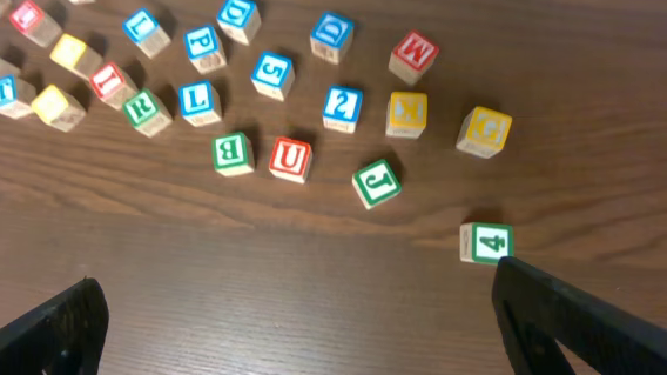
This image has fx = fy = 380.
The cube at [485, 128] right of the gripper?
Yes.
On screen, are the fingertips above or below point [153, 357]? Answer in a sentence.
The fingertips appear above point [153, 357] in the frame.
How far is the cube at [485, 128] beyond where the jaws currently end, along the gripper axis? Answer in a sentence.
The along-axis distance from the fingertips to the cube at [485, 128] works out to 22.5 centimetres.
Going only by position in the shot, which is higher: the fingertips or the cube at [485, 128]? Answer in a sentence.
In the shot, the cube at [485, 128] appears higher than the fingertips.
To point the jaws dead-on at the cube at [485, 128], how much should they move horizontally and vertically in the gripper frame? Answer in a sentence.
The in-plane displacement from the gripper axis to the cube at [485, 128] amounts to 16.1 centimetres to the right and 3.4 centimetres down.
